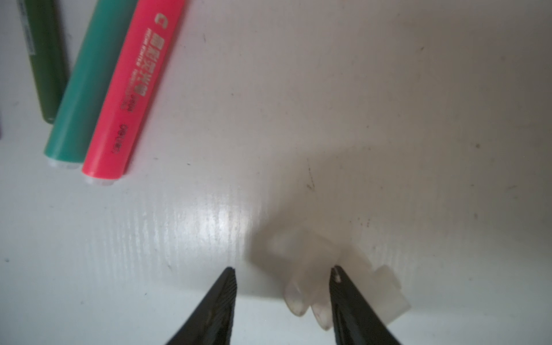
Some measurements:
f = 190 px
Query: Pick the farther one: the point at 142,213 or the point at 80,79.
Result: point at 142,213
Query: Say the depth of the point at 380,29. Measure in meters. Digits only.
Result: 0.093
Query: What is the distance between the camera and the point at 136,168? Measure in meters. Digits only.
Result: 0.106
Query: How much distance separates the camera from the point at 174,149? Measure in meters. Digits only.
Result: 0.104
